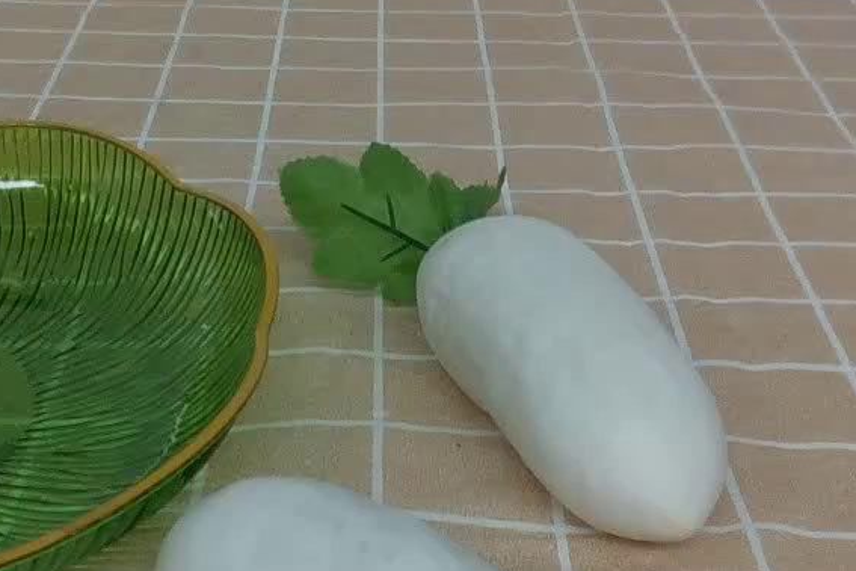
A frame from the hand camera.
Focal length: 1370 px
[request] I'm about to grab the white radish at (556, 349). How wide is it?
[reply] 0.052 m.
